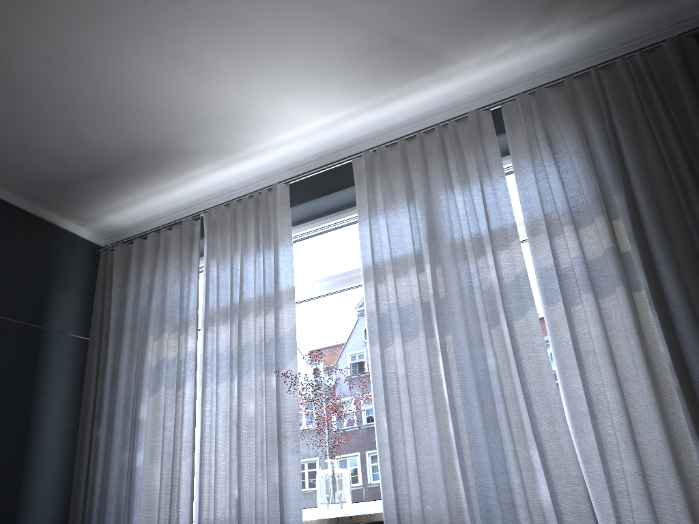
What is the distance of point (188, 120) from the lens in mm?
3493

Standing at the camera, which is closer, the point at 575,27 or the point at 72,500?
the point at 575,27

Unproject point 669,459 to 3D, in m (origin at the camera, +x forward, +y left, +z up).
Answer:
(2.33, -1.23, -0.72)

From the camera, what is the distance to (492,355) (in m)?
2.76

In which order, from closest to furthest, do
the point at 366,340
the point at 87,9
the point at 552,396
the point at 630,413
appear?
1. the point at 630,413
2. the point at 552,396
3. the point at 87,9
4. the point at 366,340

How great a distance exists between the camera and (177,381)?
3.59m

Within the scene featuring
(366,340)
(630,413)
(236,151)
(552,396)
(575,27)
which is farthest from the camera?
(236,151)

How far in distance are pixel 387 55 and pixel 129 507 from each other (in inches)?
113

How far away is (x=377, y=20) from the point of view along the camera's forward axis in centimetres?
293

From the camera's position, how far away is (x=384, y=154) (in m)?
3.46

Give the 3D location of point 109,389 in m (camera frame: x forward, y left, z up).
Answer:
(3.84, 1.52, -0.75)

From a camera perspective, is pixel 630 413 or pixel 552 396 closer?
pixel 630 413

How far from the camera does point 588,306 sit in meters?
2.67

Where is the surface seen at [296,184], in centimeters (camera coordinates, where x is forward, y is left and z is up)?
(396, 35, 57)

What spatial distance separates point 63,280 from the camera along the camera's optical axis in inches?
168

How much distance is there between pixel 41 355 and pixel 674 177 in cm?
380

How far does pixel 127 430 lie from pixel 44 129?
1844mm

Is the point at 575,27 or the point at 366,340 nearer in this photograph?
the point at 575,27

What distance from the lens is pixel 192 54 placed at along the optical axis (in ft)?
9.99

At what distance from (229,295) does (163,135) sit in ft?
3.37

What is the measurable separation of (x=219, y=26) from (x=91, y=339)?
2.30 m

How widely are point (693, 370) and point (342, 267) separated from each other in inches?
81.1

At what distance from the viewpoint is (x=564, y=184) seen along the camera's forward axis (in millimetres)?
2871
